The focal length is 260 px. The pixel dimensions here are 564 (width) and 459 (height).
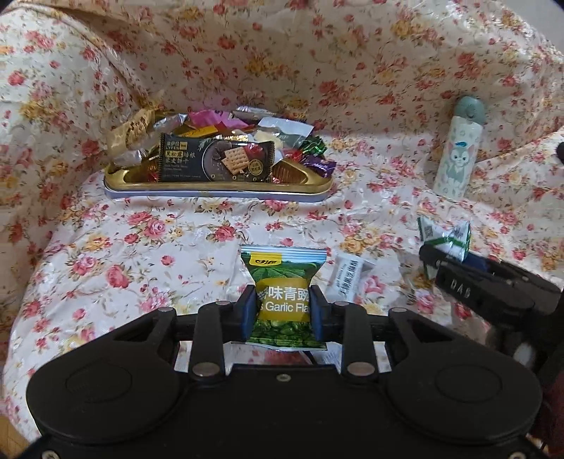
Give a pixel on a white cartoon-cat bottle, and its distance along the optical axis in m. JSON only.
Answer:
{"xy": [458, 148], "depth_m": 0.368}

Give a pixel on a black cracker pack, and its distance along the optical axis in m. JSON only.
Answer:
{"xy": [217, 162], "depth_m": 0.292}

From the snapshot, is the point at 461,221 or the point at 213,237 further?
the point at 461,221

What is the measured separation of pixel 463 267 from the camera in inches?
6.87

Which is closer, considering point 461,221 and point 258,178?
point 258,178

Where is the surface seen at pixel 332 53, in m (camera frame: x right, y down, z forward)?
(0.070, -0.259, 0.319)

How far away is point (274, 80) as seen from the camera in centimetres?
37.2

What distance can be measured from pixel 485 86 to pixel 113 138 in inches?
23.58

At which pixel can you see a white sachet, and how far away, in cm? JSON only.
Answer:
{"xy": [347, 275], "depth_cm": 24.1}

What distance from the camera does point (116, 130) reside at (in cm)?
28.1

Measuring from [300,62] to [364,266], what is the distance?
11.97 inches

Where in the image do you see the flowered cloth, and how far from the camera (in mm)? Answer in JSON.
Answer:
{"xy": [141, 247], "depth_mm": 251}

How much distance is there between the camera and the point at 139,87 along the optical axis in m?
0.336

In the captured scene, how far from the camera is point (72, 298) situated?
0.622 feet

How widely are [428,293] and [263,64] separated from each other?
15.22 inches

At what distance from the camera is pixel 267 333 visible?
12.7cm

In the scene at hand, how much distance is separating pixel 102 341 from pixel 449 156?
504 millimetres

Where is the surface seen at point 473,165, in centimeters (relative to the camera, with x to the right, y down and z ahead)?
(34.2, -11.7, 37.7)

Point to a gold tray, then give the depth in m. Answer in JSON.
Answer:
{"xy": [219, 189], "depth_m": 0.293}

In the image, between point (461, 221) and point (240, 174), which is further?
point (461, 221)

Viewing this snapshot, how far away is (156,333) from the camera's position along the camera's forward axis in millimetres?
75

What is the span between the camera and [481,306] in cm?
13.5
